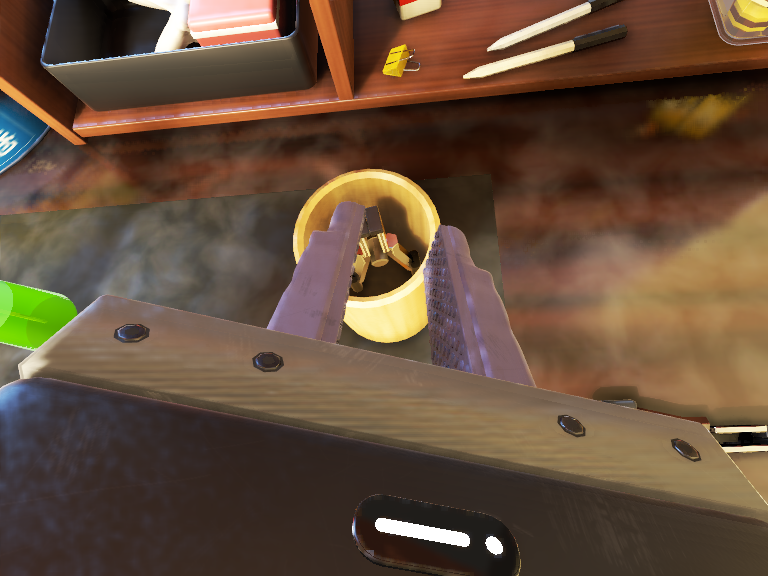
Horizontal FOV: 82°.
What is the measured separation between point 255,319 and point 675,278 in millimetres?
334

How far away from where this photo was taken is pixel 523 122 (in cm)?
39.1

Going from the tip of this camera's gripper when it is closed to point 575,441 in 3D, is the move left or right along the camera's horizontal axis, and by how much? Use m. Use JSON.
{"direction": "right", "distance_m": 0.026}

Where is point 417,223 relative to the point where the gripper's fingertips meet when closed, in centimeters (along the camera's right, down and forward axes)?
(1.7, -2.2, 10.1)

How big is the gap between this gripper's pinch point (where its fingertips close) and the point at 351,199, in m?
0.103

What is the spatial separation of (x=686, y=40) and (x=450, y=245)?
365 millimetres

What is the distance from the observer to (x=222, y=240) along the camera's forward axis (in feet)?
1.284

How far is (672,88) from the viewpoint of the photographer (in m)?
0.384

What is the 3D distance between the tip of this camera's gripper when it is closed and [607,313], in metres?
0.230

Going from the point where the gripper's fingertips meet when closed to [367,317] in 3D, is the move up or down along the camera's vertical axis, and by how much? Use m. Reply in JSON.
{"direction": "down", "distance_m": 0.037}

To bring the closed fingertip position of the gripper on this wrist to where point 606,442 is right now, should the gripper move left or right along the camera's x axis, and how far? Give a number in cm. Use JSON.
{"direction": "right", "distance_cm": 3.1}

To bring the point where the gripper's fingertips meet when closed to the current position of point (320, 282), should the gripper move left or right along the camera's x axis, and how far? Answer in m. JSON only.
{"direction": "left", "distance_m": 0.021}

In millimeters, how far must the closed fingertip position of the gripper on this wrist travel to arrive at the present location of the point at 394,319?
97

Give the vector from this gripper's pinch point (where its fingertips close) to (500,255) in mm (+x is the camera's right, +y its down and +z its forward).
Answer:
(90, -7, 175)

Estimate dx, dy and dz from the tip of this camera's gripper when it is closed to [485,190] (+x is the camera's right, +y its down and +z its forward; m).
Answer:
(0.082, -0.063, 0.192)

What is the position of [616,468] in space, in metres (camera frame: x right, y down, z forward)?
(0.035, 0.027, 0.067)

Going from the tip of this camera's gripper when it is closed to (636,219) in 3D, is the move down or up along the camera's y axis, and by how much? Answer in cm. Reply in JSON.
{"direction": "up", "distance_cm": 3.5}

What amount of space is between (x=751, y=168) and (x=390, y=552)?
447mm

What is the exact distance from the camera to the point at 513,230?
0.364 m

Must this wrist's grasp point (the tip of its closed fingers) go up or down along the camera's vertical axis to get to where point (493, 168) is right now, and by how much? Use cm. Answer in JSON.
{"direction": "up", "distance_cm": 8.4}
